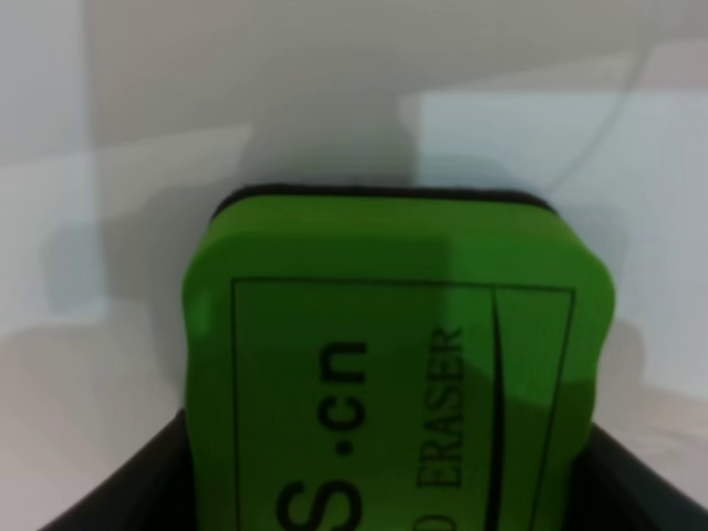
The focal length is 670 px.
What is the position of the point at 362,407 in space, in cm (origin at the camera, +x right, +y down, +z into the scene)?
(0.1, 2.0, 9.0)

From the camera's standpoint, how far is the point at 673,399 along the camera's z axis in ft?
0.394

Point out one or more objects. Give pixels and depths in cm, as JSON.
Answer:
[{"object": "eraser", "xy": [398, 365], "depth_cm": 8.8}]

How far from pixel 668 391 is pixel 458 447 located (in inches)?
1.91

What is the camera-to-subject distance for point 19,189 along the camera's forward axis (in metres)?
0.098

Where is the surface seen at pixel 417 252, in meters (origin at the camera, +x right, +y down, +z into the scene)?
(0.008, -0.001, 0.083)

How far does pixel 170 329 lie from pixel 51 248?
0.022 meters

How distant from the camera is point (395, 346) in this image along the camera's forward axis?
87 millimetres

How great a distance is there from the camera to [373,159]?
9.7 cm

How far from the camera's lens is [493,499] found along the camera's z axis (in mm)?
97

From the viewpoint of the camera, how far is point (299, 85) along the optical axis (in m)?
0.092

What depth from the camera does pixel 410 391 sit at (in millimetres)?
90

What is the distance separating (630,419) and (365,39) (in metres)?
0.082

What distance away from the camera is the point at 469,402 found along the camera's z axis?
9.1 cm

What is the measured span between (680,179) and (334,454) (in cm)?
6.4
